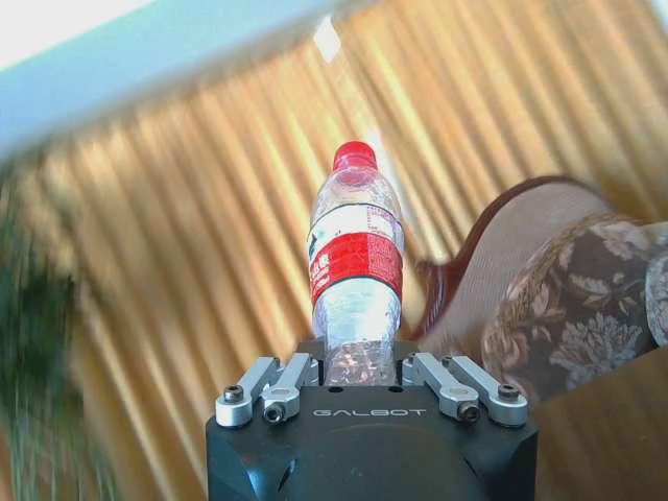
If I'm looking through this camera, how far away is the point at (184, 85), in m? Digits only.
2.204
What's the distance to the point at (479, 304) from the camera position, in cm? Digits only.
158.5
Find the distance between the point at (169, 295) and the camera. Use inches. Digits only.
86.4
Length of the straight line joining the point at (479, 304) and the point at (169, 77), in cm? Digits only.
182.7
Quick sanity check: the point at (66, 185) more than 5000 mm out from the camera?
No.
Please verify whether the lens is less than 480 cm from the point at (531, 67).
Yes.
